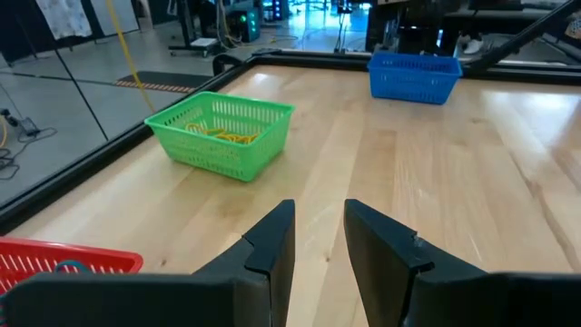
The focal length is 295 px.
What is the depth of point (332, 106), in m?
0.51
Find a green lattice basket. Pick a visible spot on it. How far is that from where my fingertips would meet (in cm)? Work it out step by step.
Where the fingertips would meet: at (320, 218), depth ≈ 11.0 cm
Green lattice basket: at (228, 157), depth ≈ 31.7 cm
Forward = object depth − fingertip depth = 31.7 − 11.0 = 20.7 cm
Right of the fingertips ≈ -8.0 cm
Down from the fingertips ≈ -2.9 cm
Total distance = √(forward² + right² + down²) = √(20.7² + (-8.0)² + (-2.9)²) = 22.4 cm
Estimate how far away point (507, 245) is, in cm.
25.3
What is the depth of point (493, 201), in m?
0.30
